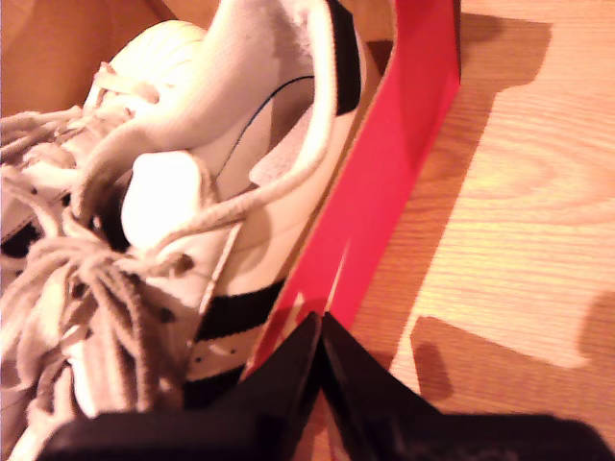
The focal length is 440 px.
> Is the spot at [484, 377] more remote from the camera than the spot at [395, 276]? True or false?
False.
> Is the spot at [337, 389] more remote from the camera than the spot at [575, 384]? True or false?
False.
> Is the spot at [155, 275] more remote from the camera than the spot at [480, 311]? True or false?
False.
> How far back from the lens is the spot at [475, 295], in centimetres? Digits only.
18.9
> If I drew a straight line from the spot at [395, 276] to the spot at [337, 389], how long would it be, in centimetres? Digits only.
11.4
